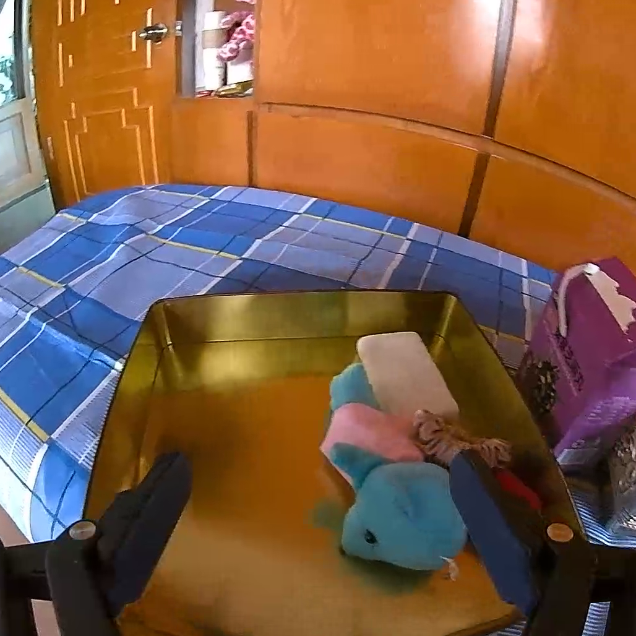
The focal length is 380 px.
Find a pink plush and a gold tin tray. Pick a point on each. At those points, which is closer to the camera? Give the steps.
Pink plush: pixel (365, 427), depth ≈ 22.8 cm
Gold tin tray: pixel (252, 589), depth ≈ 18.6 cm
Depths: 18.6 < 22.8
Closer: gold tin tray
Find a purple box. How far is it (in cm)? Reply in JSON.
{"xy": [586, 380], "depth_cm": 19.4}
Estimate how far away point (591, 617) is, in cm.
15.4
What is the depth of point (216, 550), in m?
0.203
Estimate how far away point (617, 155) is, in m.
0.361
